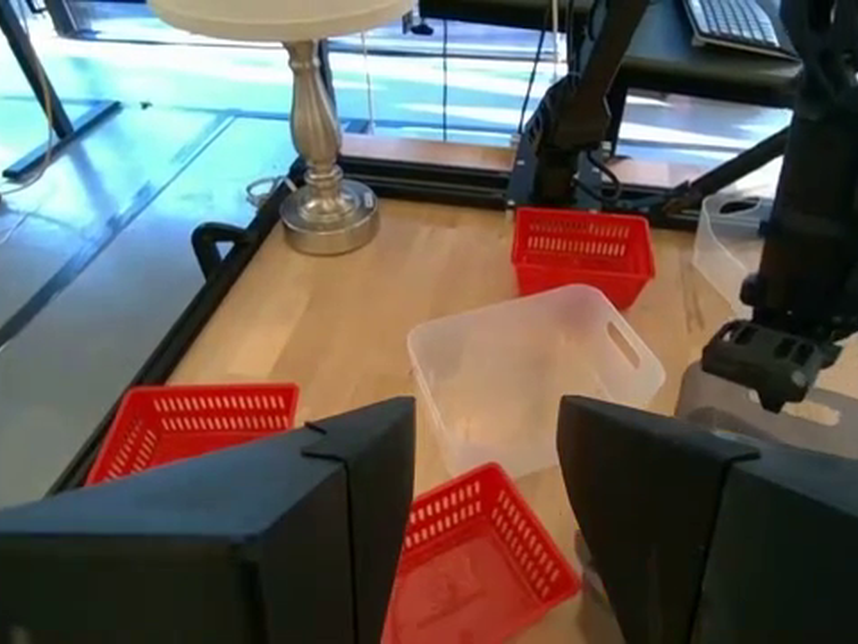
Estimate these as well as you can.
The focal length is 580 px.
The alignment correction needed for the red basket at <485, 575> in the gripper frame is 2.8 cm to the right and 27.9 cm down.
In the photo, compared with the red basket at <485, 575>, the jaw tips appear higher.
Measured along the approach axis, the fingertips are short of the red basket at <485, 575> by 26.1 cm.
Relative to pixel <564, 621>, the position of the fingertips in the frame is higher.
